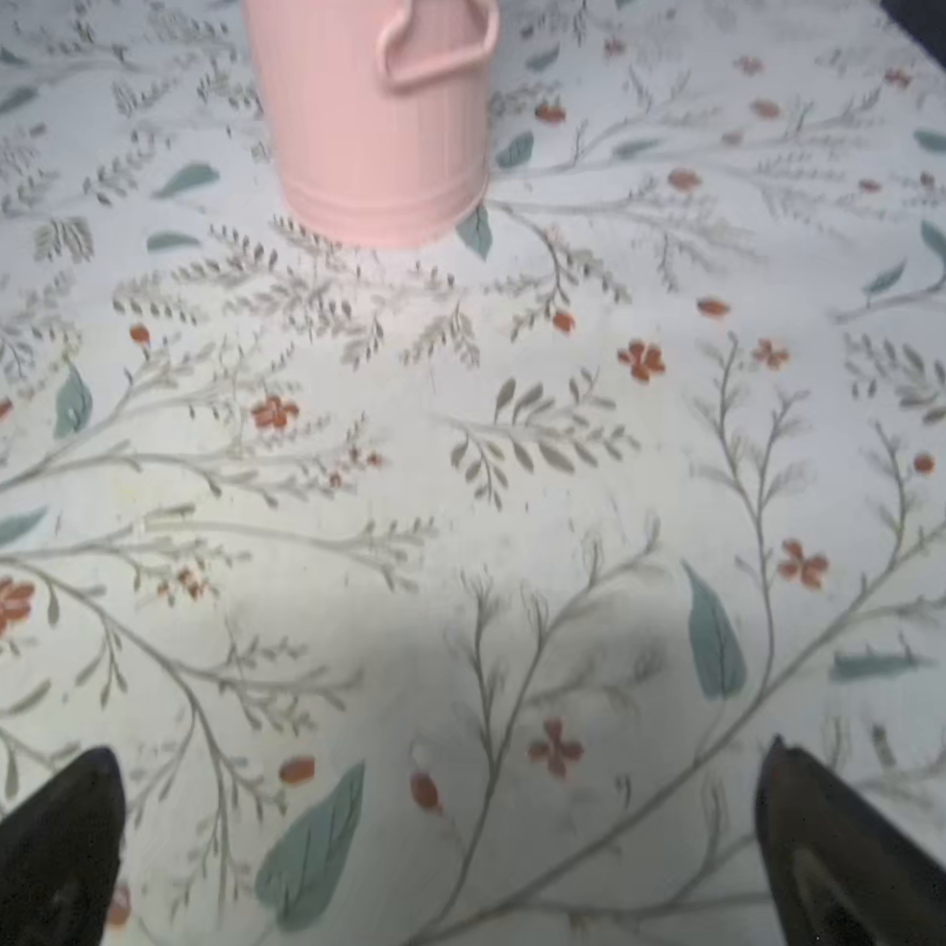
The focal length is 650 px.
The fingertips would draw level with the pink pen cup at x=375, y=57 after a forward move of 16 cm.
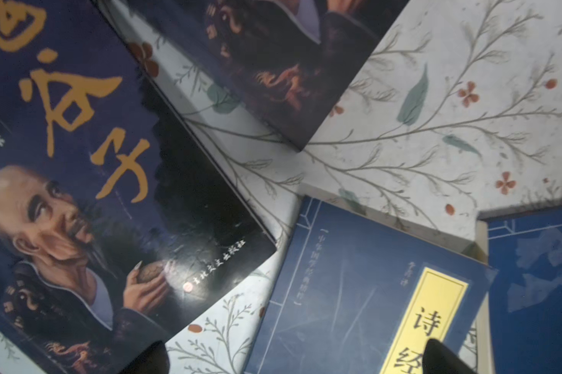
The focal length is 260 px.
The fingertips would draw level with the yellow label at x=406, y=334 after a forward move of 5 cm.
